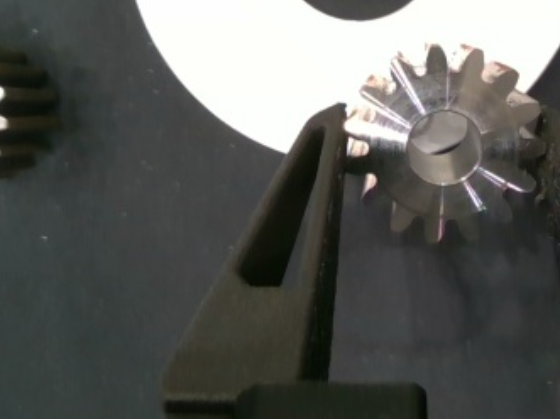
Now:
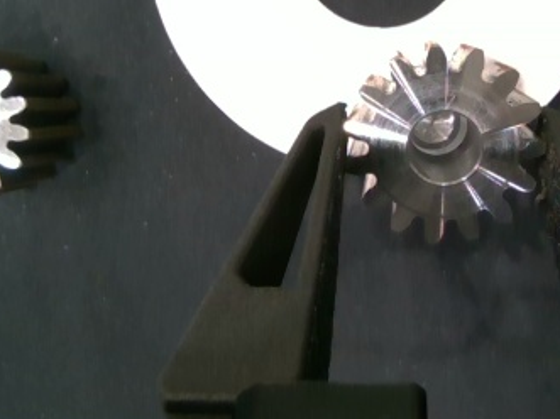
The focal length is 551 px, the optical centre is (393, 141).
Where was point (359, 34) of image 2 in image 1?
[338, 28]
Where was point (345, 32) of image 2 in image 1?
[326, 27]
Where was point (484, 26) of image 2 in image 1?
[461, 20]
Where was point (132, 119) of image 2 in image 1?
[111, 110]
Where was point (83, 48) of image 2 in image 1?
[63, 39]
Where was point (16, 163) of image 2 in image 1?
out of view
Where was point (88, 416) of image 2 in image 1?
[66, 407]
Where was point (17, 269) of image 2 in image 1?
out of view
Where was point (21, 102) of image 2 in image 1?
out of view
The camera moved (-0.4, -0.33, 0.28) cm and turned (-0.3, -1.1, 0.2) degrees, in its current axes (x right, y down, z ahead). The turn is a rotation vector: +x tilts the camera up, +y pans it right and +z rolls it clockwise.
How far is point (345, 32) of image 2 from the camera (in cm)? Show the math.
In image 1: (326, 27)
Lens distortion: small
Without the rotation = (326, 27) rotated by (0.3, 1.1, -0.2) degrees = (336, 24)
Disparity in x = 336 - 345 = -9 px, too small to triangulate
Estimated depth ~ 16.2 cm
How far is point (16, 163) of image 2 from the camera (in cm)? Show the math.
In image 1: out of view, so can't triangulate
Estimated depth ~ 14.8 cm
